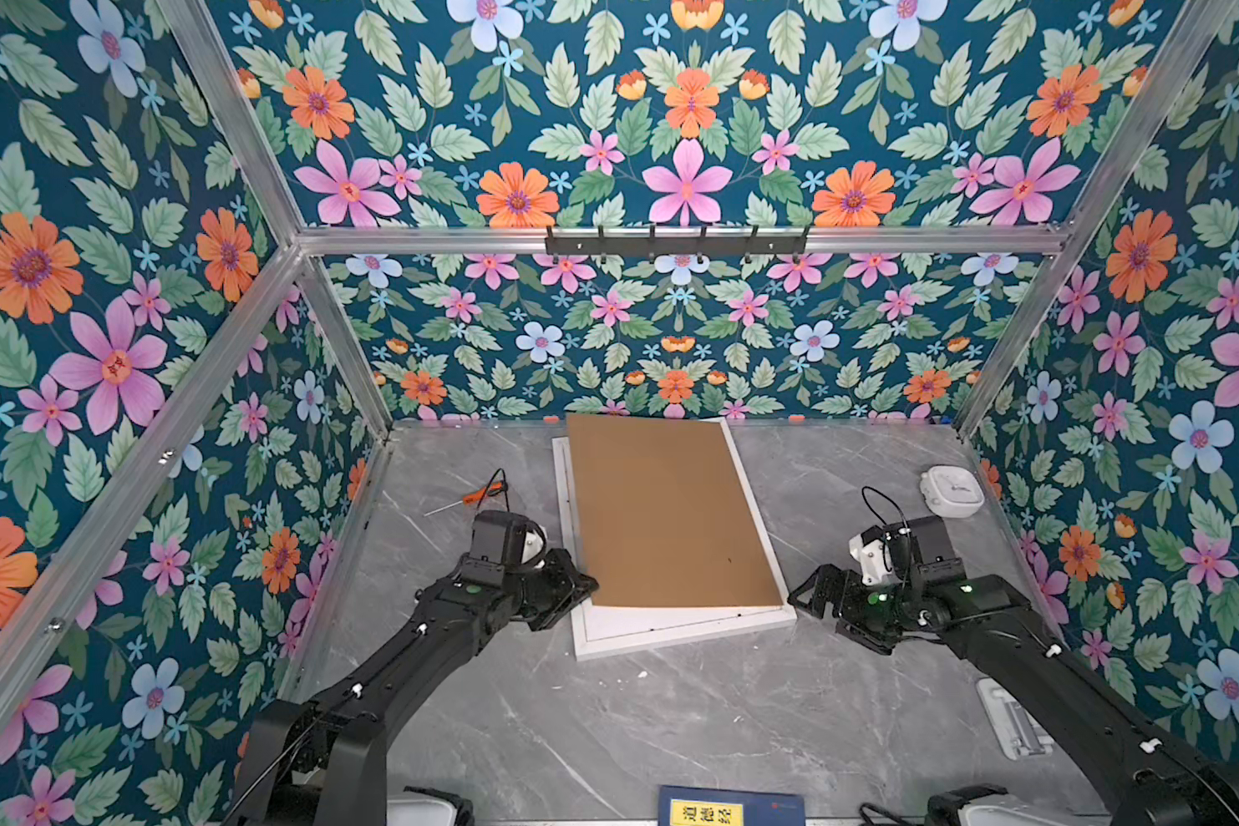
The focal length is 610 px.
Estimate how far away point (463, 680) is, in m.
0.900
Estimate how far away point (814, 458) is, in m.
1.174
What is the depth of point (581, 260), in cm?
98.8
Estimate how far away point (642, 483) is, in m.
1.100
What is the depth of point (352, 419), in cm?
117.2
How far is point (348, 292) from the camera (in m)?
1.030
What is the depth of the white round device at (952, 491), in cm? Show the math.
Edges: (920, 491), (984, 491)
True span ≈ 11.6 cm
Span in pixels = 984 - 920 = 64 px
Depth = focal length × true span / span in pixels = 610 × 11.6 / 64 = 110.6 cm
